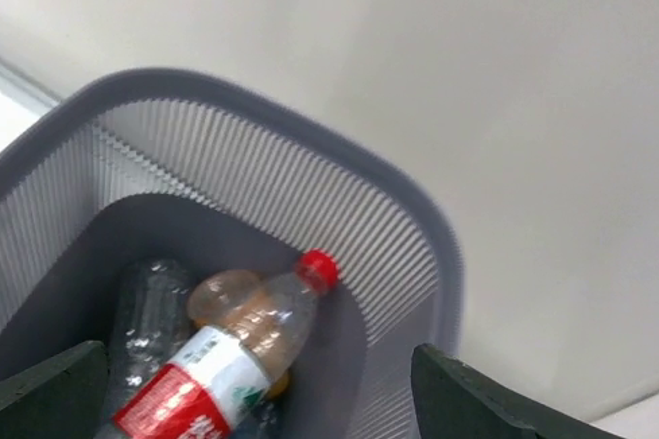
Query: Say whether the arm needs to shift left or right to align with the red cap.
Result: right
Query: Which one is less far from the gripper tips: the bottle at (204, 392) or the bin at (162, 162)?
Result: bottle
Query: What forward distance along the gripper's pointing direction separates the fingertips from the red cap in inches? Digits only.
Result: 7.3
